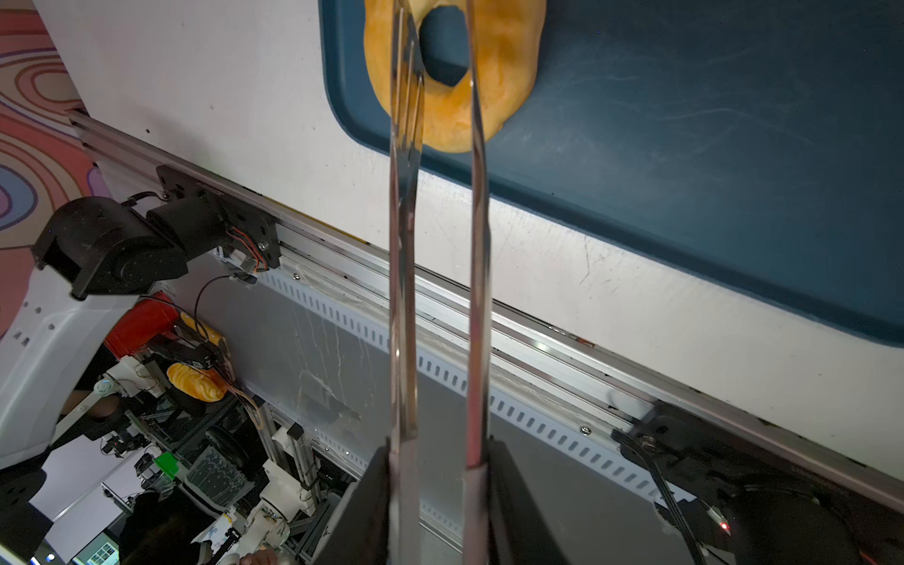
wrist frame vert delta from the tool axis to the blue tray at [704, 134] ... up 7.9 cm
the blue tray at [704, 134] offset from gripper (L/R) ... right 13.1 cm
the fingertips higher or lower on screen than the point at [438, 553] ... higher
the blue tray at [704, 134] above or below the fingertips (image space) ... above
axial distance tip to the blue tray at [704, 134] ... 10.9 cm
